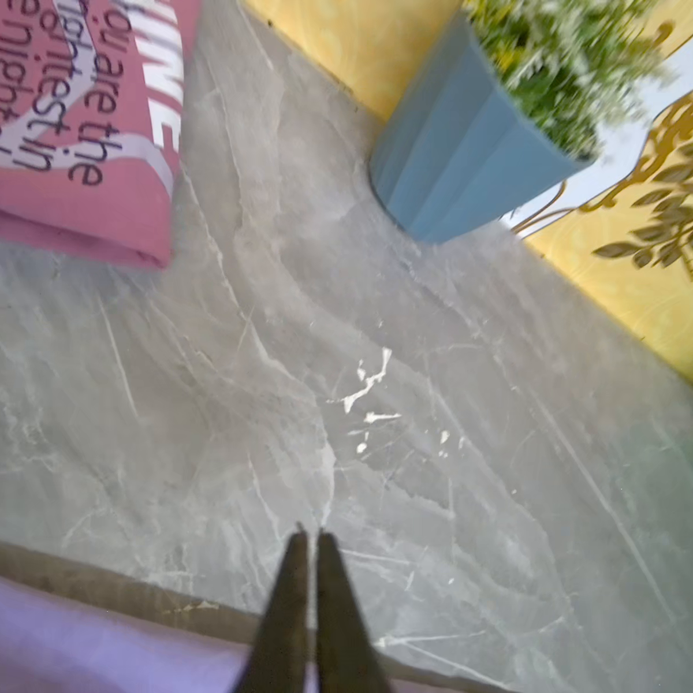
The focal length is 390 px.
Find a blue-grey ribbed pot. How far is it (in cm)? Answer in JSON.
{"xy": [461, 157], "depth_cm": 25.9}
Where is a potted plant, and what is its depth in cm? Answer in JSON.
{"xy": [531, 73], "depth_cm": 23.0}
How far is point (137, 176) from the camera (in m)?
0.196
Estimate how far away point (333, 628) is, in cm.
6.4
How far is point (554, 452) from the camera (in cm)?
33.7
